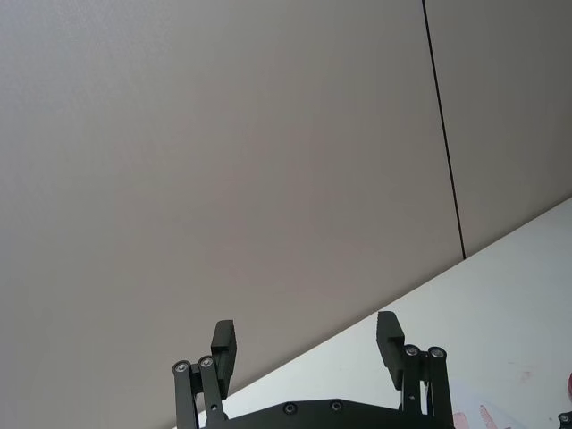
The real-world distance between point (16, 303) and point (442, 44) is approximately 21.7 in.
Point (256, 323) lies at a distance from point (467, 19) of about 18.8 in.
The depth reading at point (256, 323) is 16.0 in.
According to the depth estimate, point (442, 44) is 18.0 in from the camera.
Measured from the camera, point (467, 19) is 18.3 in away.
